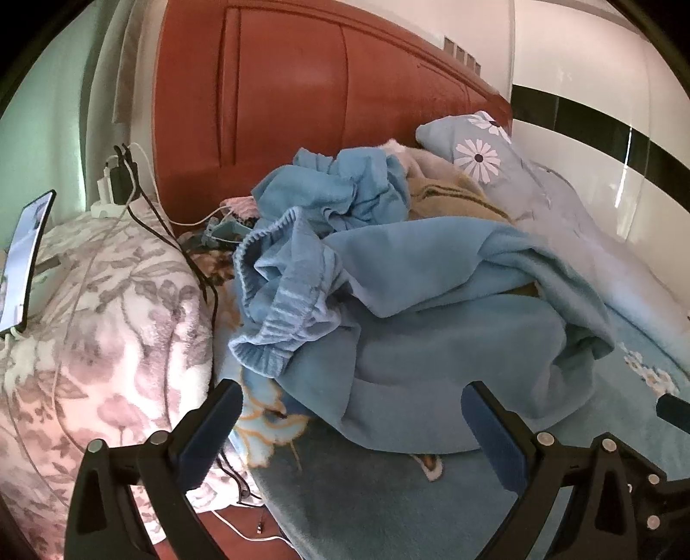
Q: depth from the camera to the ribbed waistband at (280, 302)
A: 146 millimeters
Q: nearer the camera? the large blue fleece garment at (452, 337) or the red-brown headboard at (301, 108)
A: the large blue fleece garment
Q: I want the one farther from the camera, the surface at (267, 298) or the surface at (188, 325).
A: the surface at (267, 298)
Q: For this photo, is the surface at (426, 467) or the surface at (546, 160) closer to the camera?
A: the surface at (426, 467)
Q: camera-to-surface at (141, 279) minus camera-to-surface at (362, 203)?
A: -102 millimeters
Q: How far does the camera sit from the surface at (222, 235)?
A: 357 millimeters
